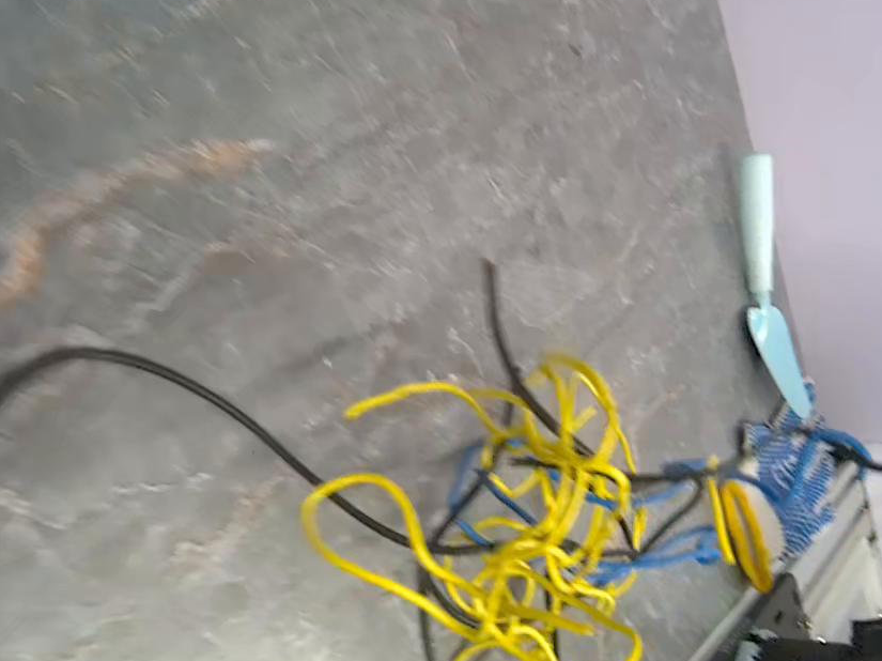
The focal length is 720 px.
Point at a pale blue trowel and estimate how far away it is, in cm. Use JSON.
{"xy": [768, 322], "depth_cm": 57.3}
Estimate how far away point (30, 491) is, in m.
0.204
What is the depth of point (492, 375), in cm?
34.7
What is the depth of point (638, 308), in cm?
45.6
